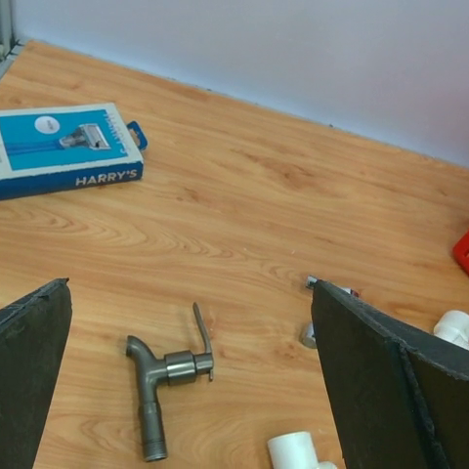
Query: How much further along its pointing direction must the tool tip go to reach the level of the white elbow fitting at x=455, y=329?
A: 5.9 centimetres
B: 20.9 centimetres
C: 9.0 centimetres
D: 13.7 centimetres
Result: D: 13.7 centimetres
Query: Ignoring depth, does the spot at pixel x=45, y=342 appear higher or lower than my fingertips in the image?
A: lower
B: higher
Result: A: lower
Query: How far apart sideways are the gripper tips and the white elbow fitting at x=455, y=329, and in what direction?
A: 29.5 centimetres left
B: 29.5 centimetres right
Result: B: 29.5 centimetres right
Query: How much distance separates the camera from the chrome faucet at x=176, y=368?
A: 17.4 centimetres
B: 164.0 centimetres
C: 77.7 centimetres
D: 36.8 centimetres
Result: D: 36.8 centimetres
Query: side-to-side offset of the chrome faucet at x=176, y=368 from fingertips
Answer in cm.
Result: 1.4 centimetres left
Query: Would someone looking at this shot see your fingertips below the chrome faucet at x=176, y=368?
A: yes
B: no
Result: B: no
